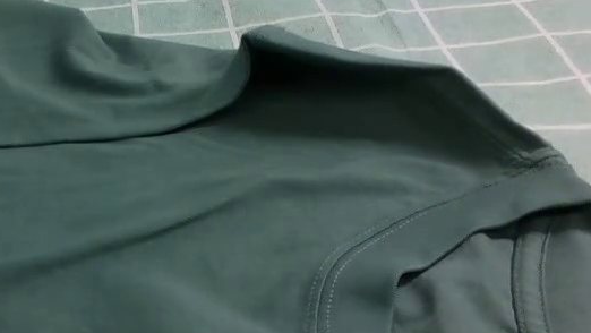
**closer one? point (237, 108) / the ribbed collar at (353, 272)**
the ribbed collar at (353, 272)

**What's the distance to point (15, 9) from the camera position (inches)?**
about 19.9 inches

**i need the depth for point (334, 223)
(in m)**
about 0.381 metres

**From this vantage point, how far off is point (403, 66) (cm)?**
about 42.7 centimetres

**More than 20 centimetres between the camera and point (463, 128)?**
yes

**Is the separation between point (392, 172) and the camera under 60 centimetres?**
yes

